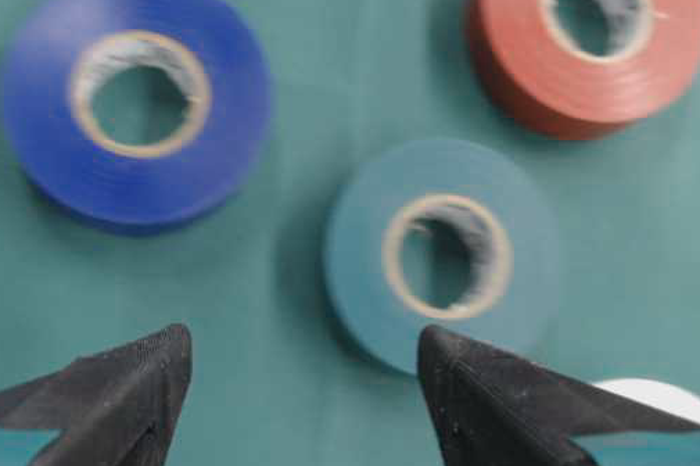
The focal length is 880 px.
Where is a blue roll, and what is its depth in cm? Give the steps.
Location: (93, 32)
Edges: (3, 109), (269, 109)
Span in the image = 269 - 3 = 266 px
Actual span: about 7.3 cm
Depth = focal length * actual span / span in the image = 880 * 7.3 / 266 = 24.2 cm
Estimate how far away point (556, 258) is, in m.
0.260
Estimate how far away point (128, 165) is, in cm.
24.2
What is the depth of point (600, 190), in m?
0.285
